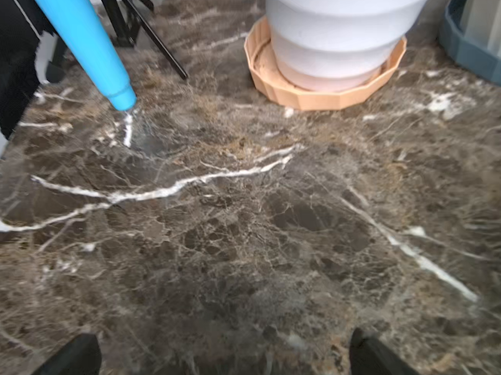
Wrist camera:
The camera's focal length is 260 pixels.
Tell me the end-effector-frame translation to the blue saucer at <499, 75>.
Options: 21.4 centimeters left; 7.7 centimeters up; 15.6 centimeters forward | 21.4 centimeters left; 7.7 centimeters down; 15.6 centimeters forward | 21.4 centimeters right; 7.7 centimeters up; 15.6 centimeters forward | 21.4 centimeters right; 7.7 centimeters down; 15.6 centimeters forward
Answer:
21.4 centimeters right; 7.7 centimeters up; 15.6 centimeters forward
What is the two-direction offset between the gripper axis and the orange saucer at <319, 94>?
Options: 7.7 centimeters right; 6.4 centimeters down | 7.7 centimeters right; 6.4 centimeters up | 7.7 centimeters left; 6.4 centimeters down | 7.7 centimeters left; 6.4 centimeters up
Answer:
7.7 centimeters right; 6.4 centimeters up
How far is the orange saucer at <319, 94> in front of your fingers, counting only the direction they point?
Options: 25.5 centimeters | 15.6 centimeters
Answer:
15.6 centimeters
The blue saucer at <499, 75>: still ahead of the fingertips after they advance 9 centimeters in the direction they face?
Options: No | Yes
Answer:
Yes
